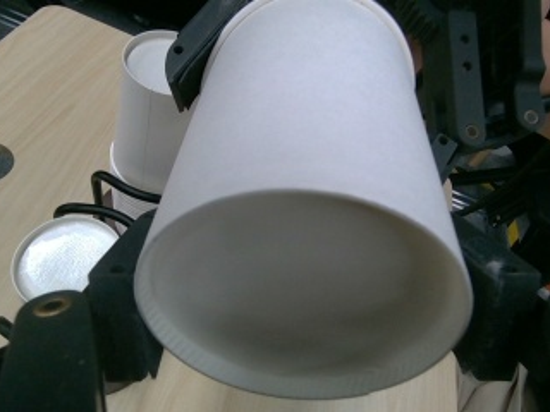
> How much is the distance from the spot at (x=427, y=340) to the spot at (x=286, y=28)? (in metres)
0.074
> Calculate the distance from the spot at (x=24, y=129) to the spot at (x=286, y=218). (in metres)
0.415
> Given 0.09 m, is the spot at (x=90, y=256) nearer the camera than that? Return a boolean.
false
> Work out how far the spot at (x=427, y=340) is from the camera's viewpoint. (in metres)
0.077
> Is the distance from the camera to the spot at (x=311, y=335) greater than the distance to the spot at (x=24, y=129)? Return a boolean.
false
> Between the spot at (x=286, y=218) and the spot at (x=286, y=28), which is further from where the shot was taken?
spot at (x=286, y=28)
> What's the z-distance of the spot at (x=511, y=229) from the camera? (in metres)
1.561
> how far is it the spot at (x=511, y=229) to the spot at (x=90, y=256)
(in metres)
1.734
